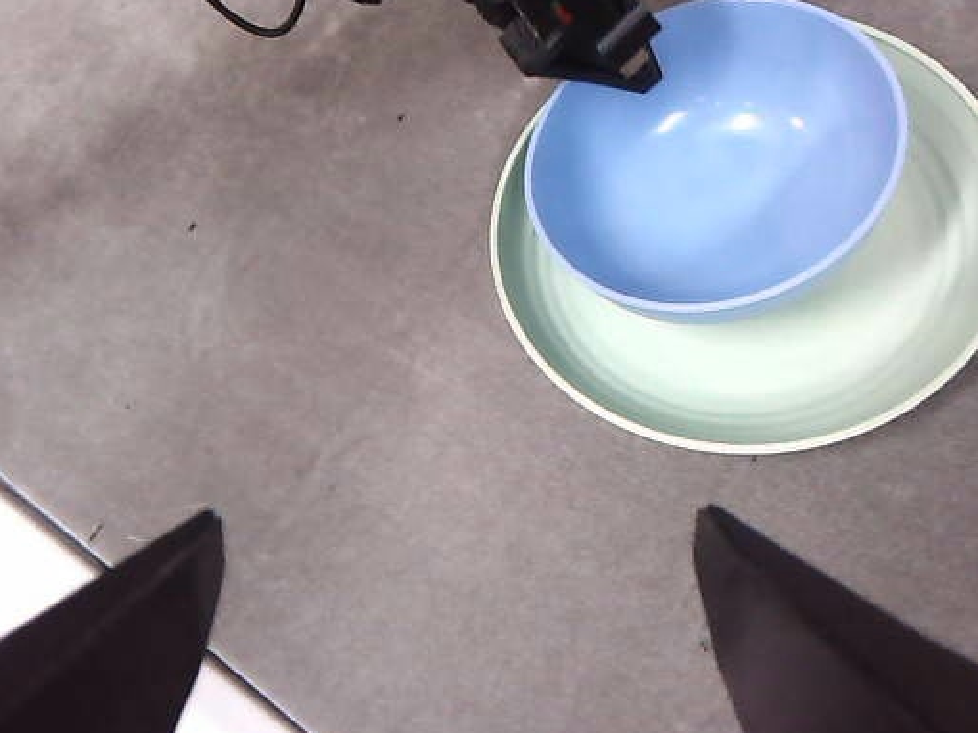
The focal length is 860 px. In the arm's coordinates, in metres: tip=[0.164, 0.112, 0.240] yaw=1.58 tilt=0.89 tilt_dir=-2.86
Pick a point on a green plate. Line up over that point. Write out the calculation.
Green plate: pixel (815, 371)
Going straight down, the gripper lands at: (644, 684)
Gap right in the image ≈ 0.076 m
Gap up in the image ≈ 0.109 m
Image right, in the arm's axes = (cos(yaw), sin(yaw)) = (cos(1.58), sin(1.58)) = (-0.009, 1.000)
Image up, in the arm's axes = (-sin(yaw), cos(yaw)) = (-1.000, -0.009)
Move = gap right × image right + gap up × image up = 0.076 × (-0.009, 1.000) + 0.109 × (-1.000, -0.009) = (-0.110, 0.075) m
Goal = tip + move = (0.164, 0.112) + (-0.110, 0.075) = (0.054, 0.187) m
Length of the move = √((-0.110)² + 0.075²) = 0.133 m
Lined up before moving (within 0.02 m)? 0.133 ≥ 0.02, so no
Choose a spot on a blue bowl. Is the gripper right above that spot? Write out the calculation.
Blue bowl: pixel (700, 196)
Going straight down, the gripper lands at: (644, 684)
Gap right in the image ≈ 0.043 m
Gap up in the image ≈ 0.191 m
Image right, in the arm's axes = (cos(yaw), sin(yaw)) = (cos(1.58), sin(1.58)) = (-0.009, 1.000)
Image up, in the arm's axes = (-sin(yaw), cos(yaw)) = (-1.000, -0.009)
Move = gap right × image right + gap up × image up = 0.043 × (-0.009, 1.000) + 0.191 × (-1.000, -0.009) = (-0.191, 0.041) m
Goal = tip + move = (0.164, 0.112) + (-0.191, 0.041) = (-0.027, 0.153) m
Length of the move = √((-0.191)² + 0.041²) = 0.195 m
Lined up (within 0.02 m)? 0.195 ≥ 0.02, so no
